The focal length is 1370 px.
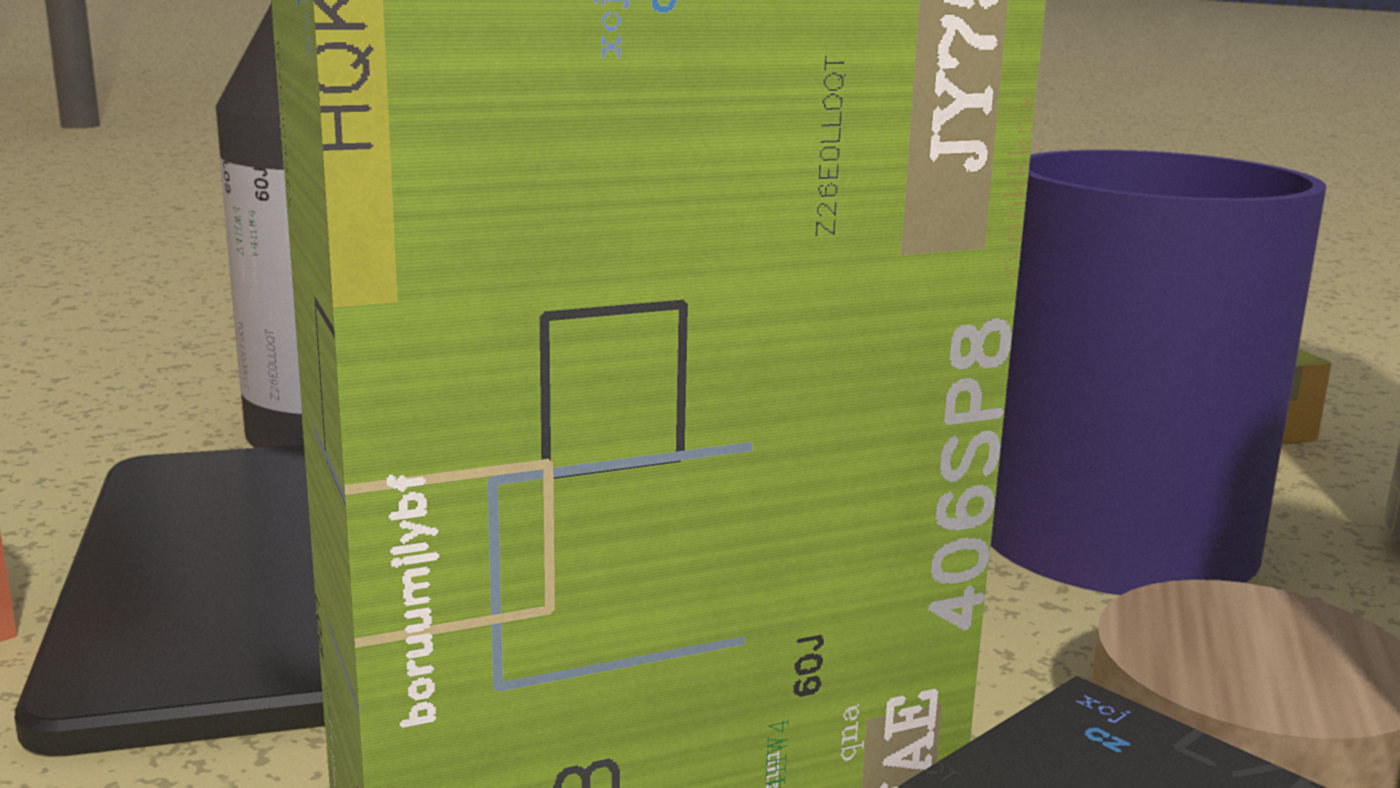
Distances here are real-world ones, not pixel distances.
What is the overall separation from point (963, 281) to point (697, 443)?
43 millimetres

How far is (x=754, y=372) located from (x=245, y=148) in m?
0.254

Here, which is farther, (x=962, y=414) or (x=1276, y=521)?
(x=1276, y=521)

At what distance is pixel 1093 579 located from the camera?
33.9 centimetres

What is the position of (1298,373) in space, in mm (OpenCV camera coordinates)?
(190, -7, 434)

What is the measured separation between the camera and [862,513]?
0.629 feet

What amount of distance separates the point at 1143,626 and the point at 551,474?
155mm

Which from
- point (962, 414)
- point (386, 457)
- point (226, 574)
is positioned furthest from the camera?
point (226, 574)

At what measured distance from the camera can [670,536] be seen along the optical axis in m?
0.180

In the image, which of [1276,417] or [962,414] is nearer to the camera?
[962,414]

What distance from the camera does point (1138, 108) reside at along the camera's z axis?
131.9cm

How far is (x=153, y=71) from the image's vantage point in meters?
1.418

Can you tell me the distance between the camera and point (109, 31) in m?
1.887

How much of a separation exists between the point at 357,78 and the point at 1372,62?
206.1 cm

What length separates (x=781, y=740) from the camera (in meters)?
0.199

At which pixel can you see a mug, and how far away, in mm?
(1151, 365), 319 mm

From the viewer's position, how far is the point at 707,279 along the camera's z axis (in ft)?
0.561

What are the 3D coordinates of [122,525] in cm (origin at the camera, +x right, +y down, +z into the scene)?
(-14.5, 3.3, 34.3)
